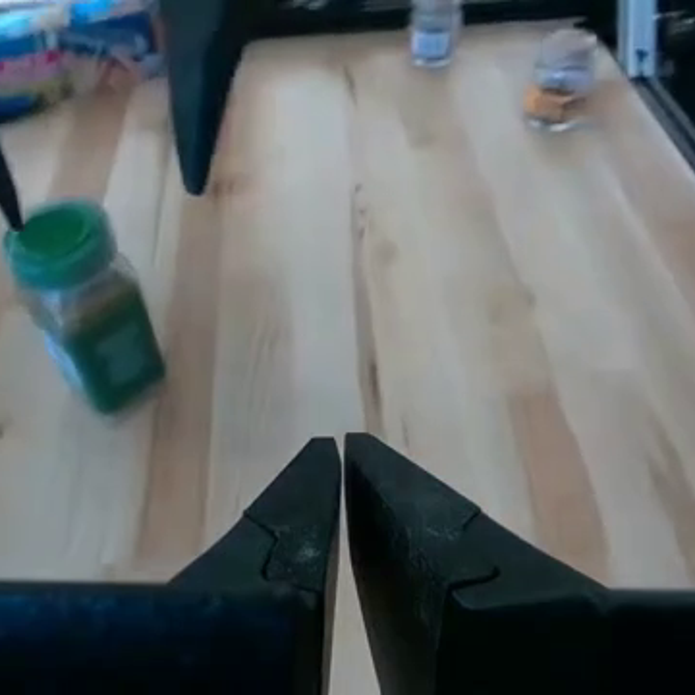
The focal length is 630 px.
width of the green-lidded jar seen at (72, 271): 4.5 cm
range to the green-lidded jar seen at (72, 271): 25.0 cm
